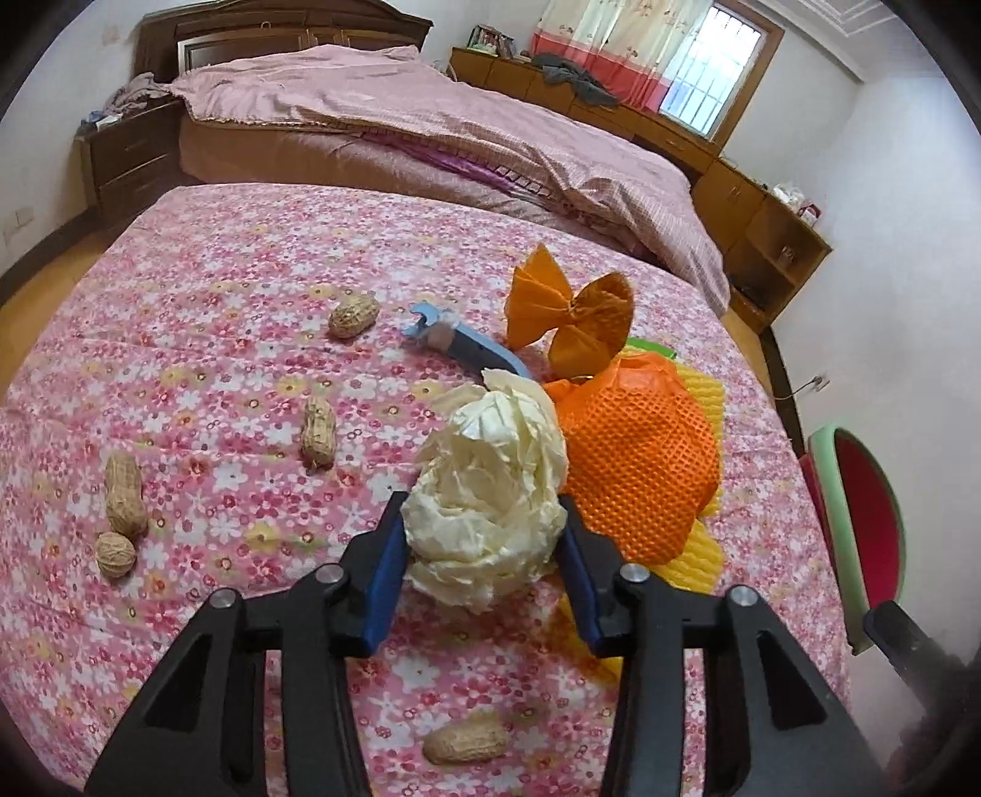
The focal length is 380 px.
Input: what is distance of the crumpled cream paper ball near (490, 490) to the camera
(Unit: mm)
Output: about 99mm
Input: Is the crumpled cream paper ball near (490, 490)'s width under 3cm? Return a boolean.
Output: false
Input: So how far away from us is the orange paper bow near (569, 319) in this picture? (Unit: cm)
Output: about 18.1cm
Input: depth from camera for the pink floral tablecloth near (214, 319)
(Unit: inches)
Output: about 6.0in
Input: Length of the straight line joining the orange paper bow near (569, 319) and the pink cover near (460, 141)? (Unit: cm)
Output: about 69.6cm
